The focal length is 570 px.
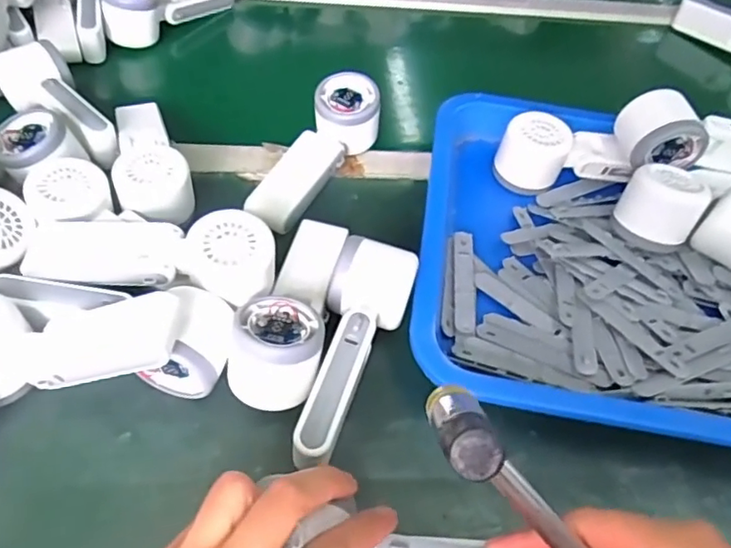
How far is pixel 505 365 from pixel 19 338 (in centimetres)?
31.8

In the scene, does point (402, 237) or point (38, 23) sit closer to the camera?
point (402, 237)

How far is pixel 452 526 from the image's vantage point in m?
0.34

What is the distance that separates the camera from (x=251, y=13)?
799 millimetres

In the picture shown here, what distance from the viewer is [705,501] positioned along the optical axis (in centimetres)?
37.9

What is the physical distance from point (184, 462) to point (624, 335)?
0.32 meters

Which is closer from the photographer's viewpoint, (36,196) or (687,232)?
(36,196)

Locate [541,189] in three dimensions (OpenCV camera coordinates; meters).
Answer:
(0.162, -0.078, 0.539)

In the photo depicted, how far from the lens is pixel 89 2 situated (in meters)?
0.60

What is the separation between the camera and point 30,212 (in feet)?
1.34

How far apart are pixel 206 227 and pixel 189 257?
23 mm

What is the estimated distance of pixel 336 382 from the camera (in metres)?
0.35

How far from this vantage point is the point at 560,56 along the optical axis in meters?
0.98

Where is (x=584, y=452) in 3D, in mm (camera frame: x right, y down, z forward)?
(144, 118, 386)

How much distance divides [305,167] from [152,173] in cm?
13.0

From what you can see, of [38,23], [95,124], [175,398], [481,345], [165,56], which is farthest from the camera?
[165,56]

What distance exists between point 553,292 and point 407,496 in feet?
0.65

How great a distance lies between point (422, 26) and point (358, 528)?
0.98 metres

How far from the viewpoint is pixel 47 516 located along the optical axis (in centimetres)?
32.6

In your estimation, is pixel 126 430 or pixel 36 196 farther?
pixel 36 196

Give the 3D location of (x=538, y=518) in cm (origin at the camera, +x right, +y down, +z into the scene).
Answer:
(7.6, 10.8, 25.8)

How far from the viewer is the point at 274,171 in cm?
49.4

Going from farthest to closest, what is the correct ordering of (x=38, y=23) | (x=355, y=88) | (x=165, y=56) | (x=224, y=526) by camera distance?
(x=165, y=56) → (x=38, y=23) → (x=355, y=88) → (x=224, y=526)
